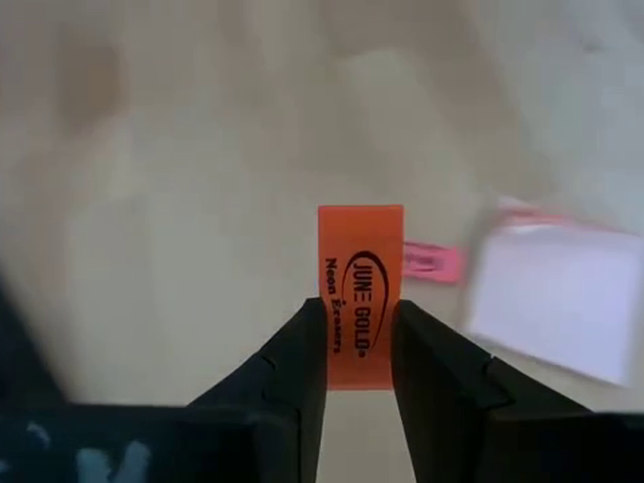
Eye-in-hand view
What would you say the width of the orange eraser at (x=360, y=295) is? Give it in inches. 0.7 in.
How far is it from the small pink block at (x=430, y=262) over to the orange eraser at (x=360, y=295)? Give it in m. 0.135 m.
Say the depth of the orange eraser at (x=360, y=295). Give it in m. 0.102 m.
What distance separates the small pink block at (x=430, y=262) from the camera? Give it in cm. 22.6 cm.
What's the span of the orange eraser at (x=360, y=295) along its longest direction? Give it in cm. 4.6 cm.
